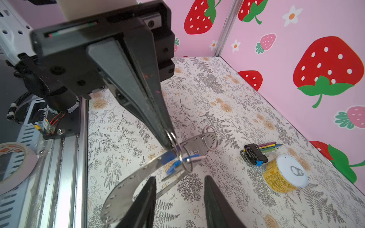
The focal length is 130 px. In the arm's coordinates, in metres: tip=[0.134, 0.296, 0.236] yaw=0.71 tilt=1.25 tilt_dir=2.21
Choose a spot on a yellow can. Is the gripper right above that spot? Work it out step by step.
Yellow can: at (284, 177)
Spot straight below the gripper: (155, 222)
Gap right in the image ≈ 0.287 m
Gap up in the image ≈ 0.072 m
Image right, in the arm's axes = (cos(yaw), sin(yaw)) = (cos(0.71), sin(0.71)) = (0.758, 0.652)
Image up, in the arm's axes = (-sin(yaw), cos(yaw)) = (-0.652, 0.758)
Move = gap right * image right + gap up * image up = 0.287 * (0.758, 0.652) + 0.072 * (-0.652, 0.758) = (0.171, 0.242) m
New position = tip + move = (0.134, 0.296) + (0.171, 0.242) = (0.305, 0.538) m
Distance to move = sqrt(0.171^2 + 0.242^2) = 0.296 m
Lined up (within 0.02 m)? 0.296 >= 0.02, so no
